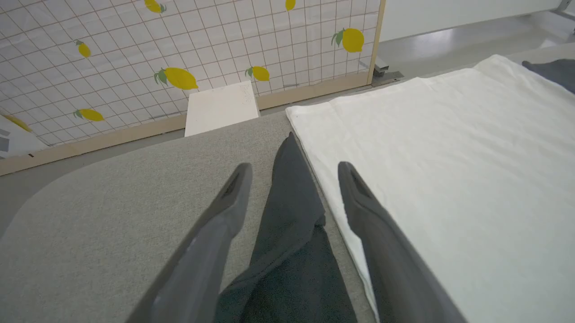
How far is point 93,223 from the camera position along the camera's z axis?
245mm

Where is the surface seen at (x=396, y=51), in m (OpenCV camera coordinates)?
(0.530, -0.492, 1.042)

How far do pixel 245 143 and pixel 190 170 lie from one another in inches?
3.02

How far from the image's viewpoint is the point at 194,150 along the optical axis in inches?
11.98

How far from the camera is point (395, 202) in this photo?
0.21 m

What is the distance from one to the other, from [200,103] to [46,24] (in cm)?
42.5

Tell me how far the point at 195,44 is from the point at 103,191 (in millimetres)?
539

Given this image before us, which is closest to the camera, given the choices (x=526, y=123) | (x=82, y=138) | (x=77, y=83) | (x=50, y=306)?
(x=50, y=306)

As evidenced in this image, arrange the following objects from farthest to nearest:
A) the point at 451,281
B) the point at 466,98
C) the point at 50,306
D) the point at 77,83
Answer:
the point at 77,83, the point at 466,98, the point at 50,306, the point at 451,281

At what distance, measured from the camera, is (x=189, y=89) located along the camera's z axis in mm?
762

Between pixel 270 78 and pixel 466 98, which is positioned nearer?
pixel 466 98

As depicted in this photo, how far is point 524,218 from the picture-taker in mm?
183

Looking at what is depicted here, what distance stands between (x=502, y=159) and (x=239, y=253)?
286mm

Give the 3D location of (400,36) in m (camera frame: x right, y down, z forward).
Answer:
(0.520, -0.538, 0.990)

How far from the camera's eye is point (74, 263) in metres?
0.21

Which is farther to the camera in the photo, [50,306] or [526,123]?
[526,123]

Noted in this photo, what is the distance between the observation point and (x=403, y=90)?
325 mm

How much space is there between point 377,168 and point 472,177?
9.2 cm

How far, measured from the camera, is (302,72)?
2.674 feet

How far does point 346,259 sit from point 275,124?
197 millimetres

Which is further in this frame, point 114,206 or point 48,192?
point 48,192

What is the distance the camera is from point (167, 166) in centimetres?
28.9

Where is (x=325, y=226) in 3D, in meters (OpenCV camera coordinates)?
(0.037, 0.068, 0.205)
